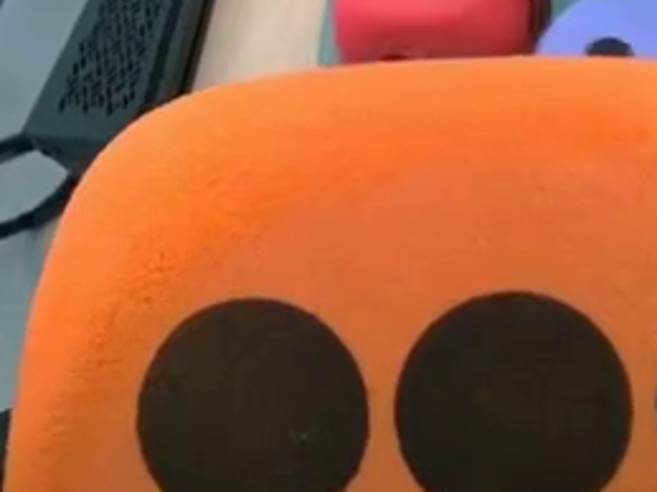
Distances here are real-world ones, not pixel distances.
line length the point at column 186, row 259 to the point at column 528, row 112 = 0.029 meters
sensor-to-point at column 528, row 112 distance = 0.063 meters
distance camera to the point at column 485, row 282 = 0.061 meters
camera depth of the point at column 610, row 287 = 0.060 meters
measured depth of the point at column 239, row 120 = 0.067 meters
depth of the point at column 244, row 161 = 0.065 meters
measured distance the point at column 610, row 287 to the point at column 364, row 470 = 0.023 meters
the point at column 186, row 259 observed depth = 0.064 meters
